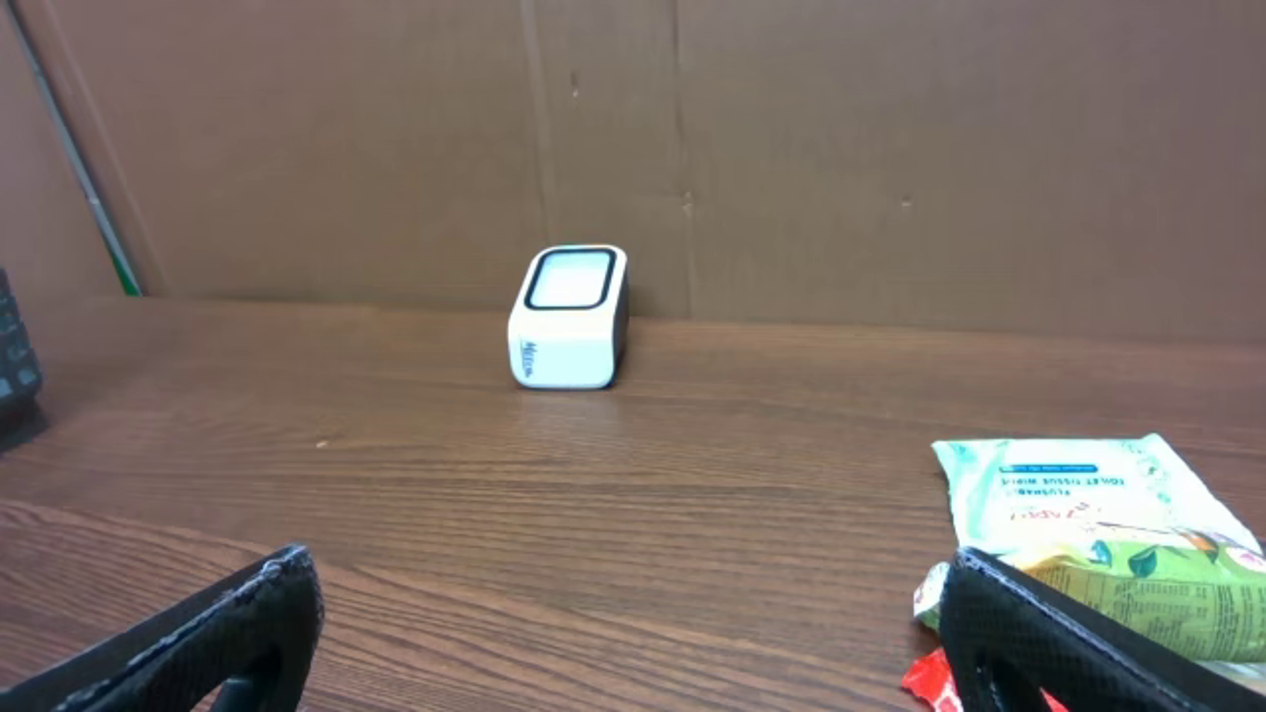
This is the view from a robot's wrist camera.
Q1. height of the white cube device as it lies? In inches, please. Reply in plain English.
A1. It's 3 inches tall.

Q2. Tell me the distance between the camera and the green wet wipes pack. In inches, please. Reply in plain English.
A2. It's 10 inches away.

